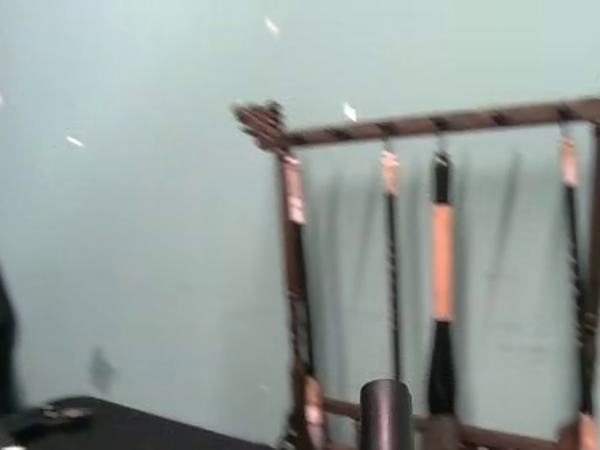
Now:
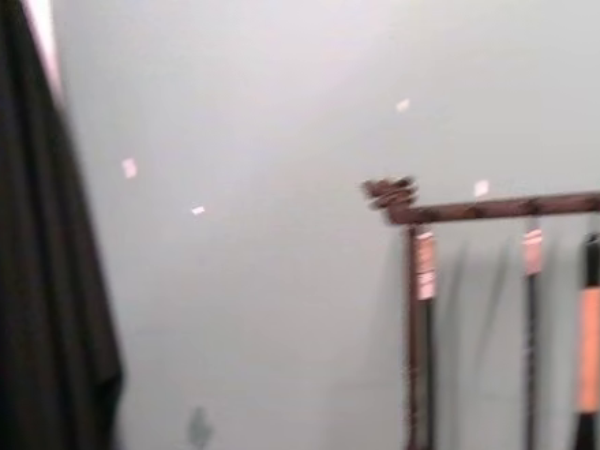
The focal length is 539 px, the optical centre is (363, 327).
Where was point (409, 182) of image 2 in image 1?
[276, 106]
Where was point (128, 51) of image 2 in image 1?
out of view
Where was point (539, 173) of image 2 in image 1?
[400, 97]
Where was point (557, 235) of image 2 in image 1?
[412, 156]
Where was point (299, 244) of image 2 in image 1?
[180, 175]
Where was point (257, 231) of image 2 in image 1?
[136, 162]
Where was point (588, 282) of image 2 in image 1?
[437, 200]
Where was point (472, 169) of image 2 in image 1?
[340, 94]
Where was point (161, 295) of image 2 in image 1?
[44, 234]
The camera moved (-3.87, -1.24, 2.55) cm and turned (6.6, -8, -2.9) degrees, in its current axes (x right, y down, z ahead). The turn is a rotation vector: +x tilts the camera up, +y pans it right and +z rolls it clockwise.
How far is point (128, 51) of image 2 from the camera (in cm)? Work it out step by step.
Match in image 1: out of view, so can't triangulate
Estimated depth ≈ 79.8 cm
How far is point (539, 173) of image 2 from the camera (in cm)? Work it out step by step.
Match in image 1: (400, 97)
Lens distortion: small
With the camera's turn undone = (400, 97) rotated by (-6.6, 8, 2.9) degrees = (484, 167)
Parallax in x = 484 − 539 = -55 px
Pixels from centre = 484 − 363 = 121 px
Depth = (focal length × move right − pixels from centre × move ahead) / parallax = (539 × (-3.87) − 121 × 2.55) / (-55) = (-2085.93 − 308.55) / (-55) = -2394.48 / (-55) = 43.5 cm
